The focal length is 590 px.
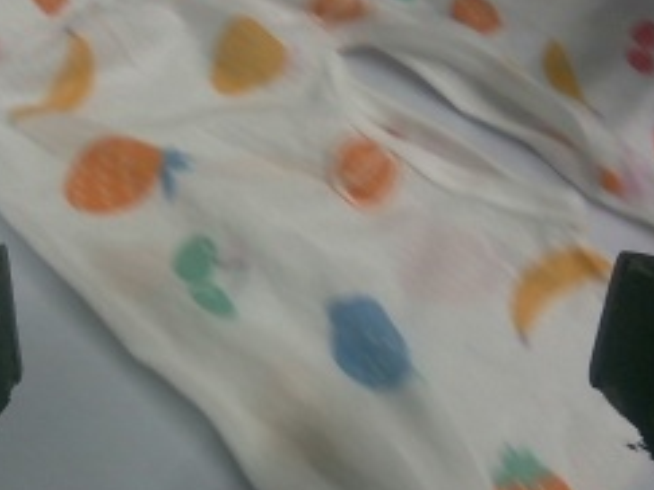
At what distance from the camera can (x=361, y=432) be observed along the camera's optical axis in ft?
0.525

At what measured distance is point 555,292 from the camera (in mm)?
202

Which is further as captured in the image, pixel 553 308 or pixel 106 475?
pixel 553 308

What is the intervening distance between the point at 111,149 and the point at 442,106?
0.135 metres

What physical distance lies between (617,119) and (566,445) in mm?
158

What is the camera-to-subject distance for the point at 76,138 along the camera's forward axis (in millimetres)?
191

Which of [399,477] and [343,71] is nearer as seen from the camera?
[399,477]

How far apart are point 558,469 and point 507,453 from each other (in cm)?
1.4

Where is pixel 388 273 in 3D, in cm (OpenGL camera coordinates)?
(1.9, -0.9, -19.2)

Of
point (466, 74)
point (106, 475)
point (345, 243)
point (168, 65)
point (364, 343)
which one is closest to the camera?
point (106, 475)

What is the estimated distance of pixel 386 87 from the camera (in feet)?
0.809

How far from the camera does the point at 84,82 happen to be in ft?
0.673

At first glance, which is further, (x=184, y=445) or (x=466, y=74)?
(x=466, y=74)

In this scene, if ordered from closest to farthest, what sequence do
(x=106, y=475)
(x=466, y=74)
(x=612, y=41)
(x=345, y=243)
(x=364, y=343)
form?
(x=106, y=475) < (x=364, y=343) < (x=345, y=243) < (x=466, y=74) < (x=612, y=41)

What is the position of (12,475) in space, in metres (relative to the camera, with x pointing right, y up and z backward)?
(-0.076, -0.056, -0.131)

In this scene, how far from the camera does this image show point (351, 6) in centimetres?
24.6

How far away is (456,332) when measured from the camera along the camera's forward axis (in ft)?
0.608

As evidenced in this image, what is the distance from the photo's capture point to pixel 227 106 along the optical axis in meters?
0.218

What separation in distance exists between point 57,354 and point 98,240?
38 millimetres

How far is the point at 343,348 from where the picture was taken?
6.74 inches

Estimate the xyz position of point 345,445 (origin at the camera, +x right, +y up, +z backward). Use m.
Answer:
(0.005, -0.053, -0.157)

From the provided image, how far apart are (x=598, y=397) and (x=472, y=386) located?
4.0 cm

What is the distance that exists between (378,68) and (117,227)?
0.134 metres
